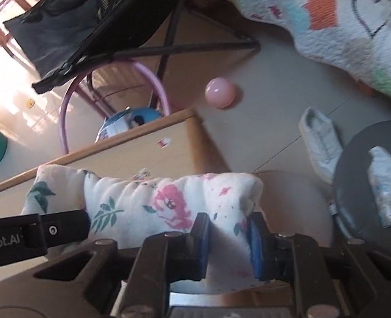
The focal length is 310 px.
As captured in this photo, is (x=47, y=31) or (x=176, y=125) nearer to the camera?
(x=176, y=125)

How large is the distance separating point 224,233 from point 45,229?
90mm

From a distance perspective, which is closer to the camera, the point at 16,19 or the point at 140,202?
the point at 140,202

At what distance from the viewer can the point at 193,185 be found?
0.148m

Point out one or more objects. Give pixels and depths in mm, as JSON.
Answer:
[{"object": "white shoe", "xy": [319, 136], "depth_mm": 832}, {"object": "garment", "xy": [165, 205], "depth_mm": 151}]

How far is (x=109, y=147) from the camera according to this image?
1.735 feet

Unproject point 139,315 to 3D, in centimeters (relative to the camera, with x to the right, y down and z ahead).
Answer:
(-1.2, 3.1, 5.8)

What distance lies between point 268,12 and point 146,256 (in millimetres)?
875

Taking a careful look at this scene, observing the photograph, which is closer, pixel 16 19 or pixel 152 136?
pixel 152 136

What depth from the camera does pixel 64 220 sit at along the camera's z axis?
155mm

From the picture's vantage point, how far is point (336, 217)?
642 millimetres

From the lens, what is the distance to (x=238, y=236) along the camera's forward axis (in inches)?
5.06

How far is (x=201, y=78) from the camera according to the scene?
113.7 centimetres

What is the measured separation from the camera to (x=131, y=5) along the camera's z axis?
680 millimetres

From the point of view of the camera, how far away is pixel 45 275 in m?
0.072

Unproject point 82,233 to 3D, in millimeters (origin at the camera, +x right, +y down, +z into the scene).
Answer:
(-62, 40, 161)

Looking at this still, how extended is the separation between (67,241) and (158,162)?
33.6 cm

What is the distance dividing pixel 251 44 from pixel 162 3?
0.440 meters
